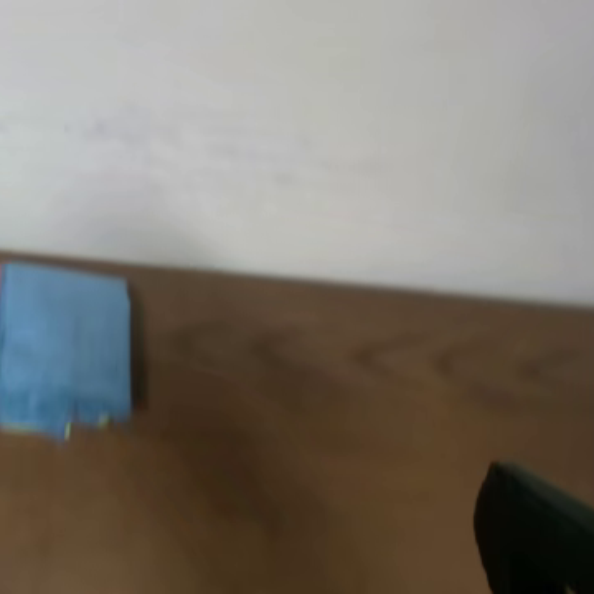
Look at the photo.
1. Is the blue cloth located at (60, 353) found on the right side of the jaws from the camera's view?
no
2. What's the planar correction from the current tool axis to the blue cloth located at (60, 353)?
left by 13.5 centimetres / down by 16.0 centimetres
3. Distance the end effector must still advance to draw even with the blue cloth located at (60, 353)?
about 29.9 centimetres
